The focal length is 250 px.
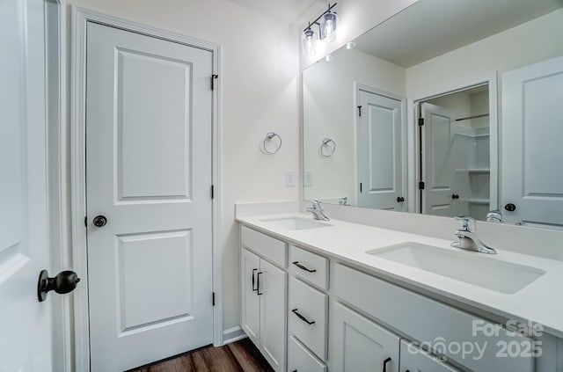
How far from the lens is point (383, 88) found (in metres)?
1.51

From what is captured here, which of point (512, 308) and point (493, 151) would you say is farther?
point (493, 151)

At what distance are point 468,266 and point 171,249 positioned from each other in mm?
1566

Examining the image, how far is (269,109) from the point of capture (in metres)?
1.99

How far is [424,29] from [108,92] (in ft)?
5.77

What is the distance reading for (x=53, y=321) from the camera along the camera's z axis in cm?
132

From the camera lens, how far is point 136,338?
1.53 meters

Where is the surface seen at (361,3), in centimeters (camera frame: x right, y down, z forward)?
(51, -116, 161)

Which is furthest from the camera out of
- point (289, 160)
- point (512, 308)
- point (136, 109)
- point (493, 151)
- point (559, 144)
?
point (289, 160)

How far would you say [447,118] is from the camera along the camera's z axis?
1.21 m

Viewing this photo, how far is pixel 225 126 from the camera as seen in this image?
1.80 m

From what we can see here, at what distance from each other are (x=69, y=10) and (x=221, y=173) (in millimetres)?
1186

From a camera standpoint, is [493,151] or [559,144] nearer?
[559,144]

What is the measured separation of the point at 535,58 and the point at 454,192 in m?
0.57

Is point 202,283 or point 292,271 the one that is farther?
point 202,283

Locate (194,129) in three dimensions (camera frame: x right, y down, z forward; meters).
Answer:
(-0.58, -0.37, 1.68)

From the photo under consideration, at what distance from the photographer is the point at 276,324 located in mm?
1370

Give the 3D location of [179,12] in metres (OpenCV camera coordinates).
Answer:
(-0.67, -1.13, 1.64)

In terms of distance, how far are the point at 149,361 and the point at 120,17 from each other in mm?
2078

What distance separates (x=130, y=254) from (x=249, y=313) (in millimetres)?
838

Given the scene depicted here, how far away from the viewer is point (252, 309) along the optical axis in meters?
1.64

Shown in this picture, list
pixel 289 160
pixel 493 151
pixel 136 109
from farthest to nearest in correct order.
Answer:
pixel 289 160 > pixel 136 109 > pixel 493 151

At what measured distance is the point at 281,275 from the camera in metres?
1.32
